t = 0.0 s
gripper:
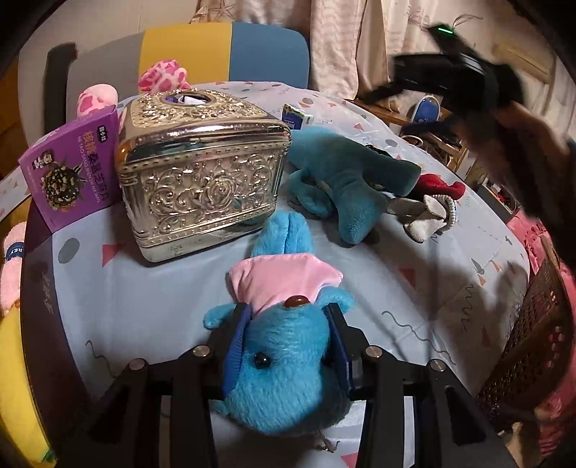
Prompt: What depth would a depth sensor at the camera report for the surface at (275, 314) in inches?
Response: 3.9 in.

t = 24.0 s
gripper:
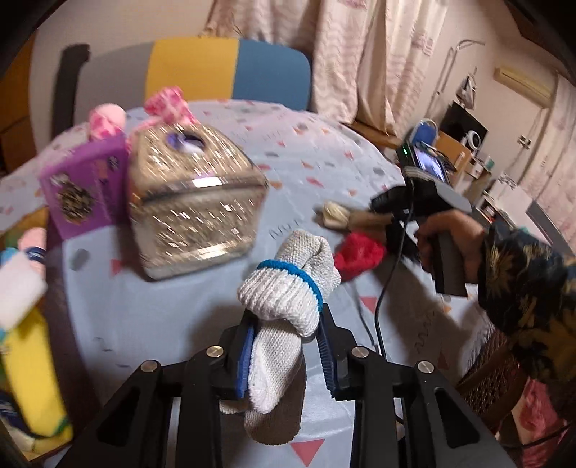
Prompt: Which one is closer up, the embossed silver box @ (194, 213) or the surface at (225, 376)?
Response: The surface at (225, 376).

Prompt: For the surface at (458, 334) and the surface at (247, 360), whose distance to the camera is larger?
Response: The surface at (458, 334).

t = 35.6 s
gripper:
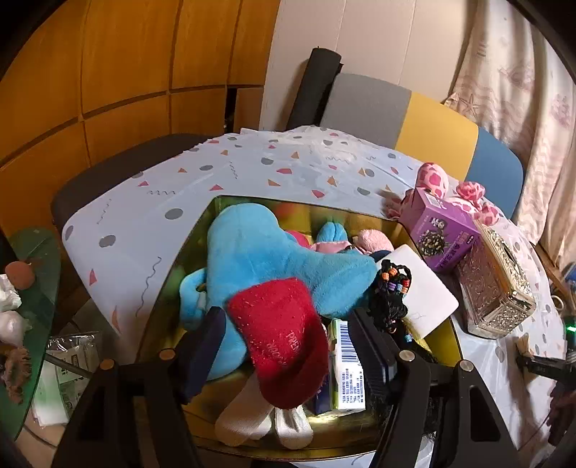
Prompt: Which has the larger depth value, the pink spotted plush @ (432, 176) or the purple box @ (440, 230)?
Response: The pink spotted plush.

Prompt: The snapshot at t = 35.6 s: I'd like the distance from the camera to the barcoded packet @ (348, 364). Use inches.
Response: 5.4 in.

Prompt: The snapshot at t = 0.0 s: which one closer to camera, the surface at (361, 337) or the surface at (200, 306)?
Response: The surface at (361, 337).

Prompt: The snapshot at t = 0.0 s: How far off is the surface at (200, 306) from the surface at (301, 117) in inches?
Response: 14.0 in.

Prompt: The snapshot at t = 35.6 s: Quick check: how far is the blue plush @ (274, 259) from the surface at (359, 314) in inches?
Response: 3.6 in.

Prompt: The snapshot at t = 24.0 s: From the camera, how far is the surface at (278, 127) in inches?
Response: 21.3 in.

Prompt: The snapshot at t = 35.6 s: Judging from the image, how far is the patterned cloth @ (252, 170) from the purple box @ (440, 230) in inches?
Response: 15.0 in.

